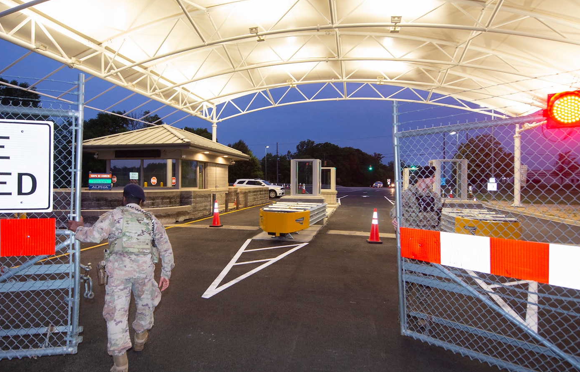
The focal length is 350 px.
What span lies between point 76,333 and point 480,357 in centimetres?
412

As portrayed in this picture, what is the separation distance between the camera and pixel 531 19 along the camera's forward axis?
1262cm

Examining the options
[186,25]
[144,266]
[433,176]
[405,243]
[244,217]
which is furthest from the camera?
[244,217]

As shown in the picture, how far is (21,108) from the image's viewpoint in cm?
334

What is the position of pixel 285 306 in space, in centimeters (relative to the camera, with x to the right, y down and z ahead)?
(-8, 176, 514)

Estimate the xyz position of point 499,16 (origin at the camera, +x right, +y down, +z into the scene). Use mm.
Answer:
(7815, -6370, 13576)

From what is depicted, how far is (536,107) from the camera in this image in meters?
20.7

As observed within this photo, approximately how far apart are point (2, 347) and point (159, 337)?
66.0 inches

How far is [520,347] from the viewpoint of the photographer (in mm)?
3785

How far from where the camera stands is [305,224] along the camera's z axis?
10.9 meters

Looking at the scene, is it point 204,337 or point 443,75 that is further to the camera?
point 443,75

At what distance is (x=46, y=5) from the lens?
10.7 m

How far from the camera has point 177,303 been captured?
5142mm

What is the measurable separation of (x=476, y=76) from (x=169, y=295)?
710 inches

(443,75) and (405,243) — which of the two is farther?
(443,75)

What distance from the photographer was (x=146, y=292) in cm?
345

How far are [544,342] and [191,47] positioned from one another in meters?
14.1

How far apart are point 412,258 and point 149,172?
15755 millimetres

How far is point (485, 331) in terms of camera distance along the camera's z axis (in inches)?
152

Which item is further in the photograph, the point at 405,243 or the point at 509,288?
the point at 509,288

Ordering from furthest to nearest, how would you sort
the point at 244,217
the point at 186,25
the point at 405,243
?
1. the point at 244,217
2. the point at 186,25
3. the point at 405,243

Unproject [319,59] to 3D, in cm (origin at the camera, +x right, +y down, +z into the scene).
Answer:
(137, -601, 1679)

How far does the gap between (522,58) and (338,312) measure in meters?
15.1
